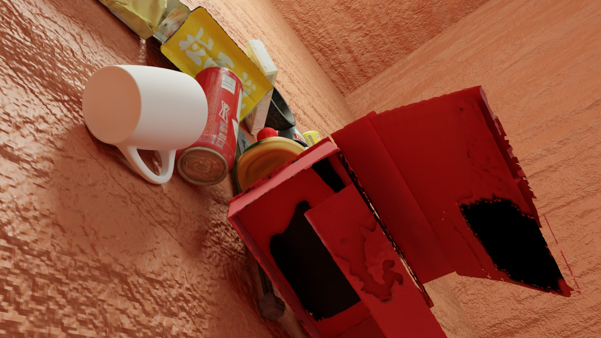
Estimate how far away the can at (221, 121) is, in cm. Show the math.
Opposite edges: (227, 68), (198, 185)
Actual span ≈ 14.7 cm
Span in the image = √((227 − 198)² + (185 − 68)²) = 121 px
Focal length ≈ 430 px
Depth = focal length × actual span ÷ span in the image = 430 × 14.7 ÷ 121 = 52.2 cm
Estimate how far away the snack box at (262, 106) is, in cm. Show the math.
Opposite edges: (258, 39), (256, 134)
Actual span ≈ 16.6 cm
Span in the image = √((258 − 256)² + (134 − 39)²) = 95 px
Depth = focal length × actual span ÷ span in the image = 430 × 16.6 ÷ 95 = 75.1 cm
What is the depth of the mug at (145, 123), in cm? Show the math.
Opposite edges: (83, 115), (208, 115)
Actual span ≈ 11.9 cm
Span in the image = 208 − 83 = 125 px
Depth = focal length × actual span ÷ span in the image = 430 × 11.9 ÷ 125 = 40.9 cm
